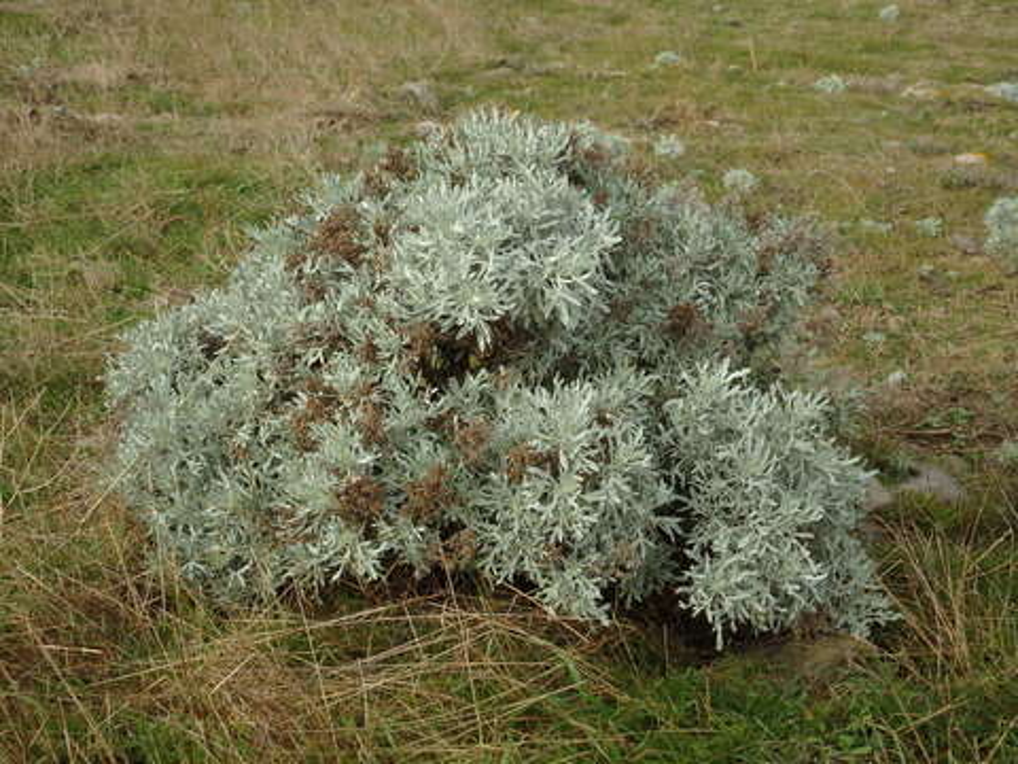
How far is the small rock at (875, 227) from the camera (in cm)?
987.5
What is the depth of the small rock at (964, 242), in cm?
962.5
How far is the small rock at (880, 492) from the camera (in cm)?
517.2
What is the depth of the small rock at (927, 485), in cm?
550.8
